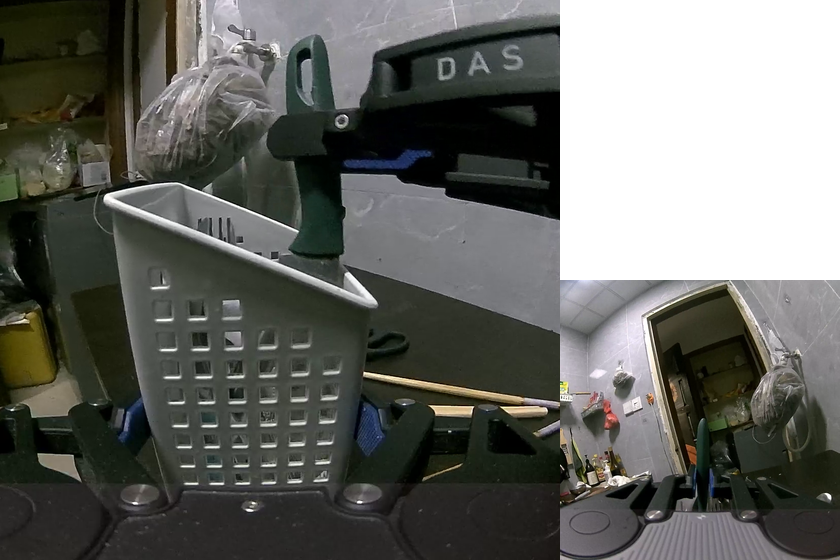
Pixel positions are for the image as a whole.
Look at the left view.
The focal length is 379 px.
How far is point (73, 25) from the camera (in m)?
1.506
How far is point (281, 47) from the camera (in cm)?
70.4
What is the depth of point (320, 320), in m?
0.100
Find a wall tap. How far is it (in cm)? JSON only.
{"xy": [247, 47], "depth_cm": 68.7}
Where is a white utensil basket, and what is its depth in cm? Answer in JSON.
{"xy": [242, 349], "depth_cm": 10.3}
